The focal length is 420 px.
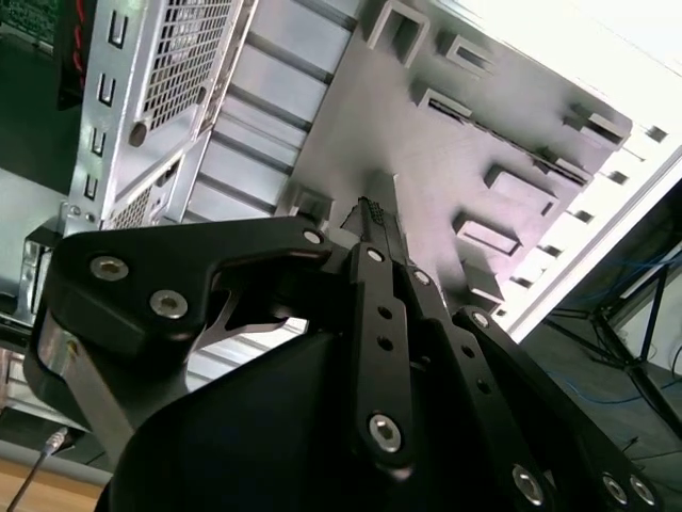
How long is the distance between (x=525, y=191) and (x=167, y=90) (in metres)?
0.268

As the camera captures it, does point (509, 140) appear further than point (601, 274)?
No

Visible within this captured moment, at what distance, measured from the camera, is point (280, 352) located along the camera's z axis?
8.2 centimetres

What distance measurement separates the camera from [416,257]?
37.8 centimetres

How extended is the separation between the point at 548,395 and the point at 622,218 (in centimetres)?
33.0

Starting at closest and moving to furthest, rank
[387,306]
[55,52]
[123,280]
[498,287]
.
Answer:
[123,280] < [387,306] < [55,52] < [498,287]

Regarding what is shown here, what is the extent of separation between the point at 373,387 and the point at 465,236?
0.982 feet

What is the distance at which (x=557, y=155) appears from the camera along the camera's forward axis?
1.059 ft

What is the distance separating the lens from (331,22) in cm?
29.2

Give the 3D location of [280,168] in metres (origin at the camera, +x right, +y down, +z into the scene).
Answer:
(-0.049, -0.070, 0.350)

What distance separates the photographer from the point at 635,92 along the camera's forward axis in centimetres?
30.5

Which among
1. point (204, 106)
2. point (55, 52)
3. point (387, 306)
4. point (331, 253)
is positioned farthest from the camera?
point (204, 106)

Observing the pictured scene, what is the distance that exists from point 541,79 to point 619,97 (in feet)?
0.207

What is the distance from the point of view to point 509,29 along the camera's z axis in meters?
0.287

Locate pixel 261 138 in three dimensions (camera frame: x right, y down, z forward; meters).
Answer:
(-0.063, -0.092, 0.338)

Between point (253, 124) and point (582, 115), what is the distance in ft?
0.800

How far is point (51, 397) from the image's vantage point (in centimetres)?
8.5

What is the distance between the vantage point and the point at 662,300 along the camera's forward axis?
1252mm

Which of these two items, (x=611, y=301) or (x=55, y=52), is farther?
(x=611, y=301)

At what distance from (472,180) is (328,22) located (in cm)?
16.1

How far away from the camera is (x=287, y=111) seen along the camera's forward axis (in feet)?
1.069

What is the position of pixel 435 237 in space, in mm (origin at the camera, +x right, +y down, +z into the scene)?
(83, -13, 368)
